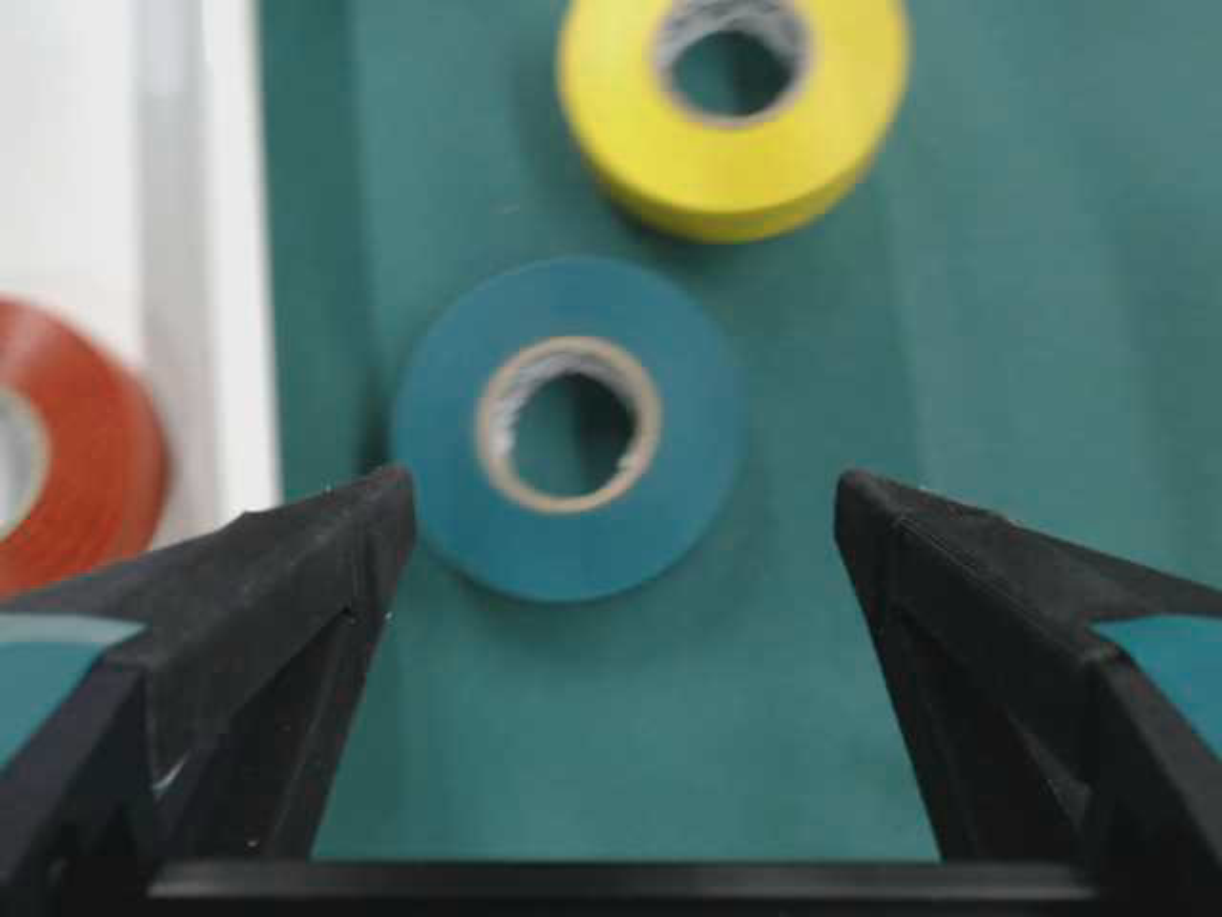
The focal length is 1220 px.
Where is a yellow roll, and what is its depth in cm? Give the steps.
Location: (707, 176)
Opposite edges: (569, 121), (890, 121)
Size in pixels = 890 - 569 = 321 px
Real size: about 6.9 cm
Distance from the camera = focal length * real size / size in pixels = 1220 * 6.9 / 321 = 26.2 cm
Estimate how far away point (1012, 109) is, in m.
0.28
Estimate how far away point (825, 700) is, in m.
0.25
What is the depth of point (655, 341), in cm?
25.4
